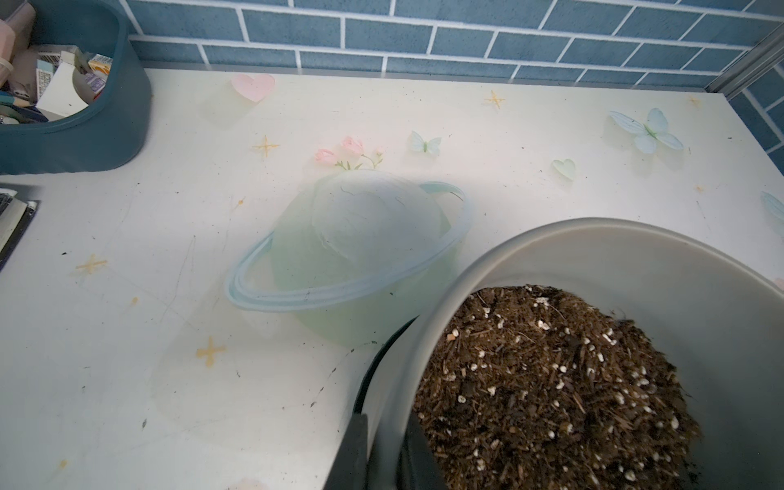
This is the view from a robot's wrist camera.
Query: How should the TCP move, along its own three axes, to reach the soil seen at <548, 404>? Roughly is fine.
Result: It's 9 cm right, 4 cm down and 4 cm forward in the gripper's frame.
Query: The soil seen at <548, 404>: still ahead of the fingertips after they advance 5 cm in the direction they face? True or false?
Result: false
